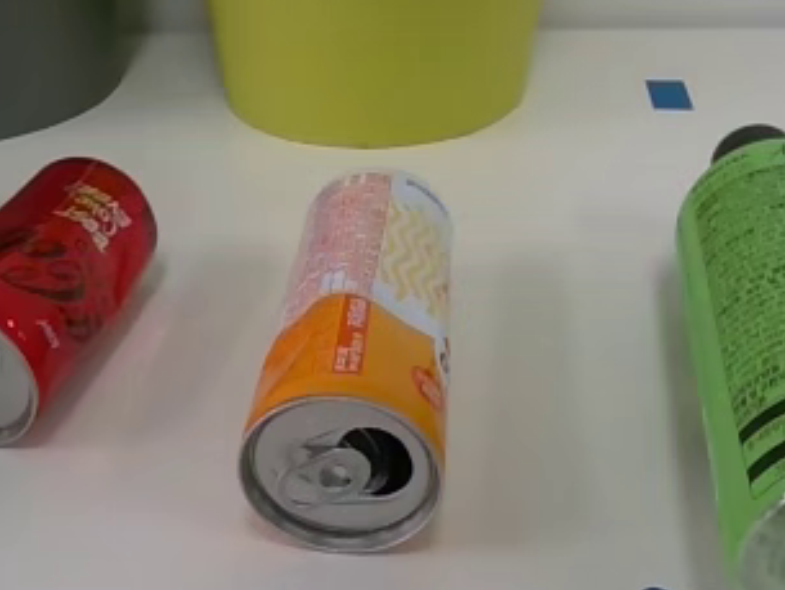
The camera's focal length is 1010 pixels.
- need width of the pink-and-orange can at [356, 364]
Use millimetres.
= 48
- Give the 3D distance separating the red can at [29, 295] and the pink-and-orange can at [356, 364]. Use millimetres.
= 108
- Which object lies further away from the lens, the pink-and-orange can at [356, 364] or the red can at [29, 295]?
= red can
